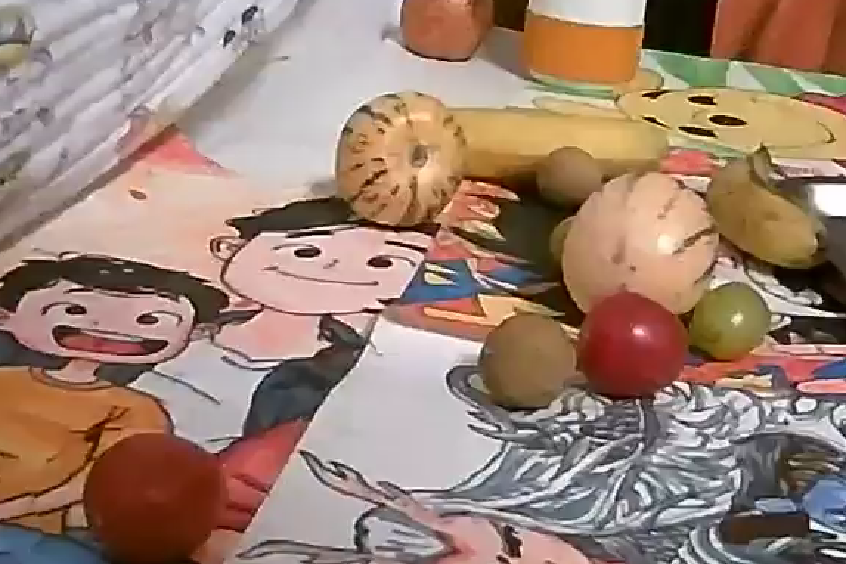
**Question:** Is the red tomato @ column 632, row 347 less than 2 centimetres wide from edge to edge?
**Answer:** No

**Question:** Determine whether the red tomato @ column 632, row 347 must move left or right to become horizontally centred in the image.
**Answer:** Left

